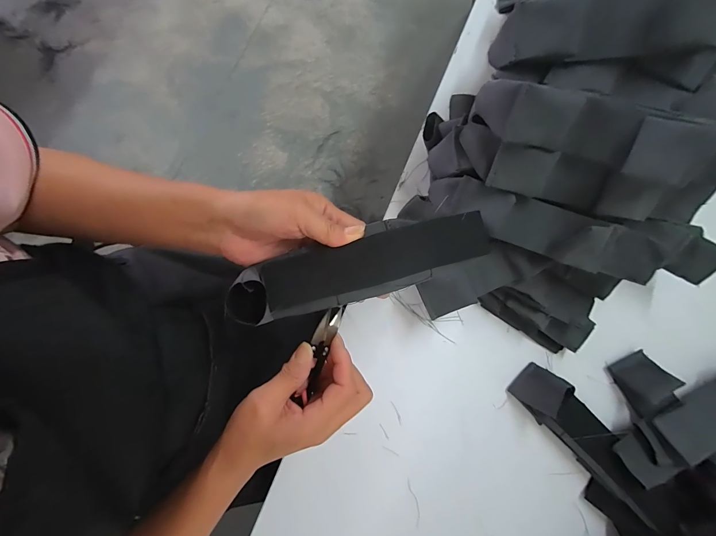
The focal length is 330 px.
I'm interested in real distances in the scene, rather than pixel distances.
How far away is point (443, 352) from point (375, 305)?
3.84 inches

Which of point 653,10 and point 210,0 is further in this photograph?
point 210,0

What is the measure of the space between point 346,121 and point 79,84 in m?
1.281

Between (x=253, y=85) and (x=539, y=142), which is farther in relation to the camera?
(x=253, y=85)

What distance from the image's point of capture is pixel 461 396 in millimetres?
379

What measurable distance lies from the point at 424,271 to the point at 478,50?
16.25 inches

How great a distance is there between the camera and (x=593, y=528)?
0.359 meters

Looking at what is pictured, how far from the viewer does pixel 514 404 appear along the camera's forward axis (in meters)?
0.376

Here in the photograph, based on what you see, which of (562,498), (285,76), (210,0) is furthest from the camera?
(210,0)

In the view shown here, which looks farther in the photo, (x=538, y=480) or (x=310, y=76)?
(x=310, y=76)

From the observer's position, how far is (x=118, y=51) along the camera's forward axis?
1580mm

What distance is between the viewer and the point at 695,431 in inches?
13.51

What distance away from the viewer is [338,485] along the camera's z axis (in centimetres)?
36.4

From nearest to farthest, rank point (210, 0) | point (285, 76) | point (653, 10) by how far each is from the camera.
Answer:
1. point (653, 10)
2. point (285, 76)
3. point (210, 0)

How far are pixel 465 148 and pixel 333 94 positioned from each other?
1.229 meters

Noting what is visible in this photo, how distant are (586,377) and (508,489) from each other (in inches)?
6.05

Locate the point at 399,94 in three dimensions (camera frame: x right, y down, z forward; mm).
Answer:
(165, -690, 1308)

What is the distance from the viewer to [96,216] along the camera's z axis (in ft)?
0.838

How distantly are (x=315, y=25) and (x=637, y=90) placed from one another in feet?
5.088

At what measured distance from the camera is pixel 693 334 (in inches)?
15.94

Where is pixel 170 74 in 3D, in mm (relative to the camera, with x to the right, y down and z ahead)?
(-802, -827, 1409)

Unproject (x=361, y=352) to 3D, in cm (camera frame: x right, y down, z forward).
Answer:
(0.4, 10.2, 39.8)

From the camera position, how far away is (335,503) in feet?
1.184
